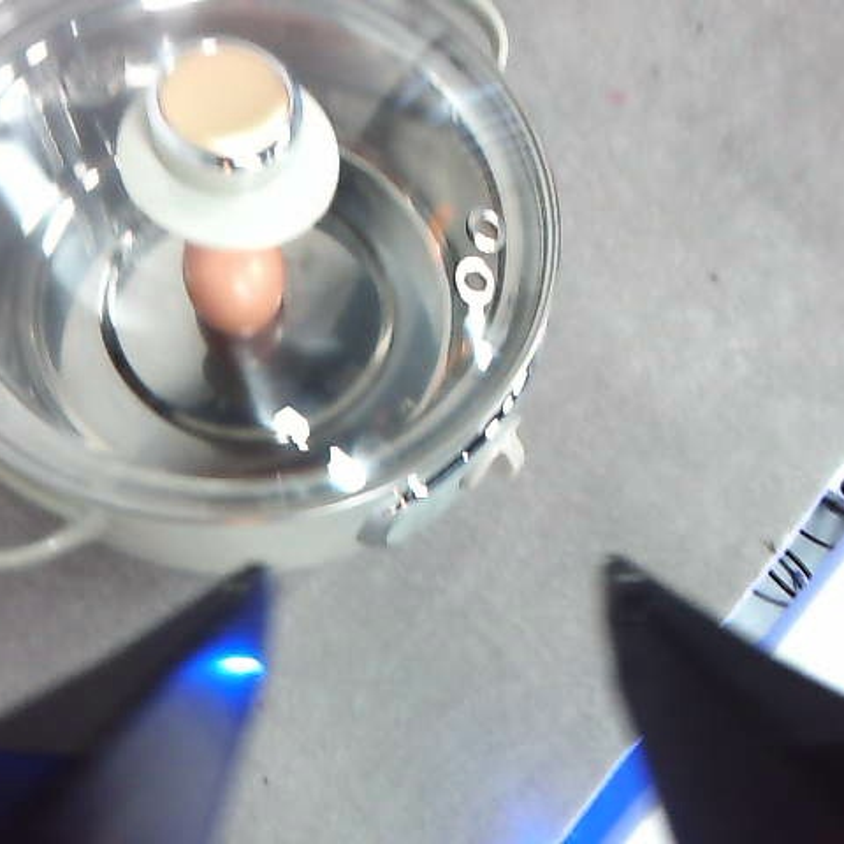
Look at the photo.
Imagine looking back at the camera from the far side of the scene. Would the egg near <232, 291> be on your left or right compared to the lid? Right.
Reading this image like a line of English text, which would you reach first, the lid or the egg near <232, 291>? The egg.
